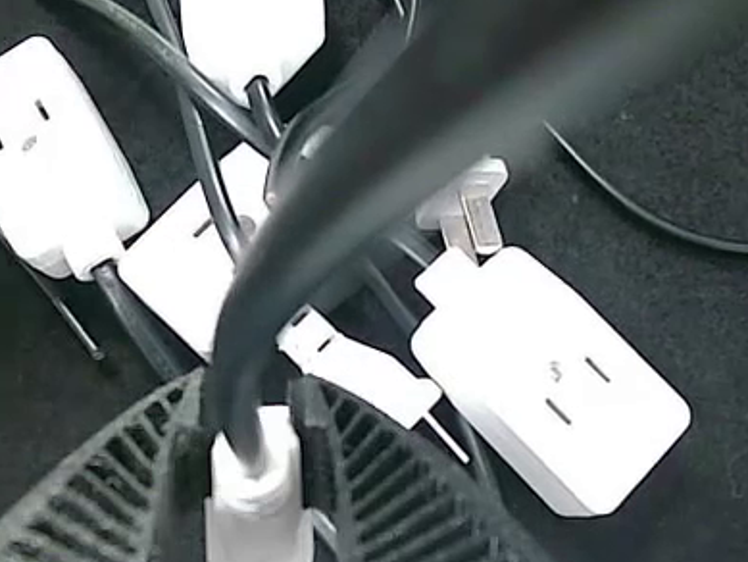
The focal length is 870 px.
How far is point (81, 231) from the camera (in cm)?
18.1
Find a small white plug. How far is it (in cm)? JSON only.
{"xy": [256, 518], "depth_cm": 11.9}
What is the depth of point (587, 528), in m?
0.177
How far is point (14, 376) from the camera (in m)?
0.194
